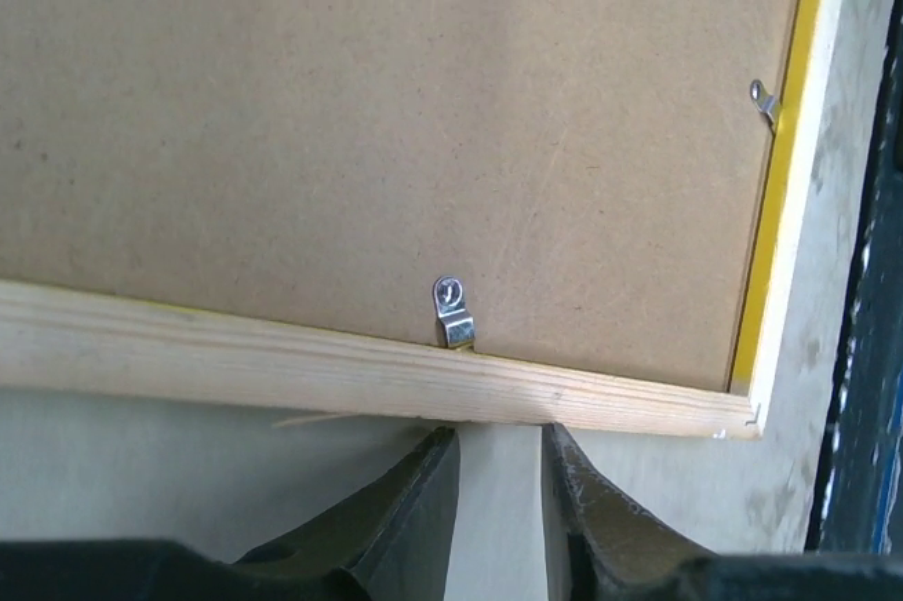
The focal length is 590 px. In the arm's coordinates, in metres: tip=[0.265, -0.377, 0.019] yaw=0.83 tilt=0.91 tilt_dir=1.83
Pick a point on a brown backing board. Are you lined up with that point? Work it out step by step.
Brown backing board: pixel (264, 159)
Where the gripper would land, going straight down: (489, 432)
Offset right in the picture ≈ -0.052 m
Offset up in the picture ≈ 0.062 m
Picture right, in the arm's axes = (cos(yaw), sin(yaw)) = (cos(0.83), sin(0.83)) = (0.675, 0.738)
Picture up, in the arm's axes = (-sin(yaw), cos(yaw)) = (-0.738, 0.675)
Move = offset right × picture right + offset up × picture up = -0.052 × (0.675, 0.738) + 0.062 × (-0.738, 0.675) = (-0.081, 0.003) m
Target = tip + move = (0.265, -0.377) + (-0.081, 0.003) = (0.184, -0.374) m
Distance to move = √((-0.081)² + 0.003²) = 0.081 m
Lined up (within 0.02 m)? 0.081 ≥ 0.02, so no
